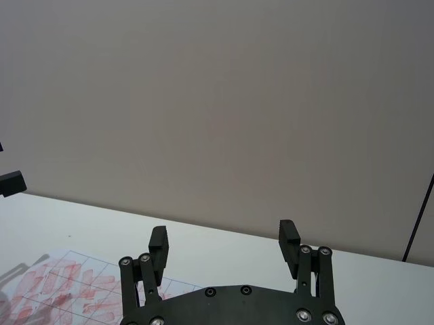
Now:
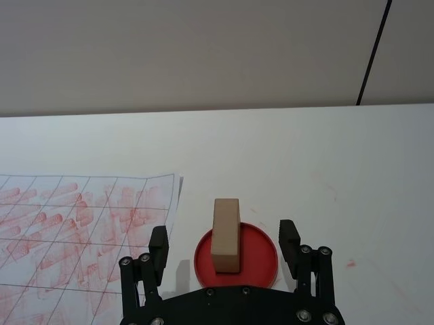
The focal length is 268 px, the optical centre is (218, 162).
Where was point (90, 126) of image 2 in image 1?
[172, 232]
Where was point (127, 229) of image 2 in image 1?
out of view
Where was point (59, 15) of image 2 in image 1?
[179, 152]
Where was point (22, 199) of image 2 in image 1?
[114, 286]
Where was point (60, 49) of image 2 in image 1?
[170, 171]
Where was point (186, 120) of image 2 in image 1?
[250, 245]
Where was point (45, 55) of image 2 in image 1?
[157, 173]
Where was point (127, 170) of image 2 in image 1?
[201, 281]
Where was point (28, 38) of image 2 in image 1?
[151, 161]
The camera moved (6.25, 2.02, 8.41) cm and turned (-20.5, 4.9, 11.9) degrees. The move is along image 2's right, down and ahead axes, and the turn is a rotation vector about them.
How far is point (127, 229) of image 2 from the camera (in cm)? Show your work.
Match in image 1: out of view, so can't triangulate
Depth ≈ 24.0 cm
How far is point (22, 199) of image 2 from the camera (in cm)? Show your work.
Match in image 1: (114, 286)
Lens distortion: small
With the camera's turn undone = (114, 286) rotated by (20.5, -4.9, -11.9) degrees = (116, 204)
Shift in x = 116 − 22 = 94 px
Pixels from centre = 116 − 218 = -102 px
Depth = (focal length × move right − pixels from centre × move ahead) ÷ shift = (268 × 6.25 − (-102) × 8.41) ÷ 94 = (1675 − (-857.82)) ÷ 94 = 2532.82 ÷ 94 = 26.9 cm
